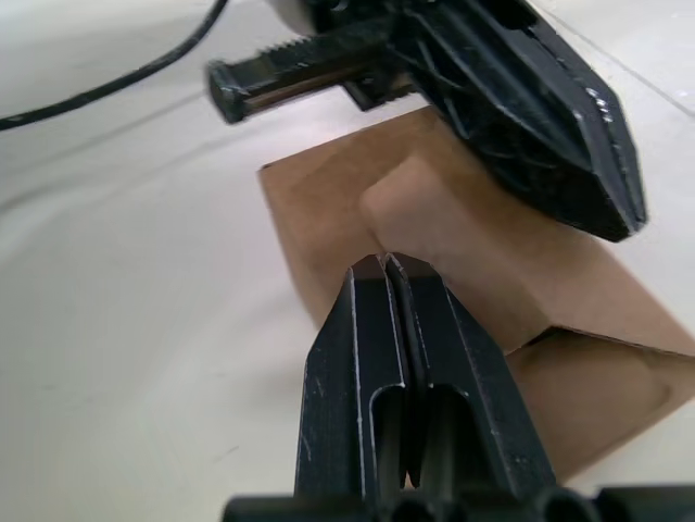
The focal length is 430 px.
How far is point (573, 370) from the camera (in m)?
0.092
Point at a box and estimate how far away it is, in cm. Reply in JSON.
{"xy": [602, 363], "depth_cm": 9.2}
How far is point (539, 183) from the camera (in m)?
0.095
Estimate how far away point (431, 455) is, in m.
0.063
